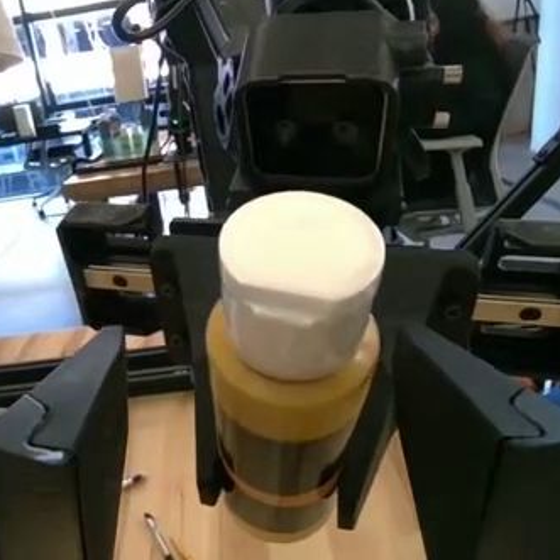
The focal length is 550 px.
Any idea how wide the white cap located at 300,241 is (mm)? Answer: 24 mm
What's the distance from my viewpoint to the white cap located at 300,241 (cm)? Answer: 8.8 cm
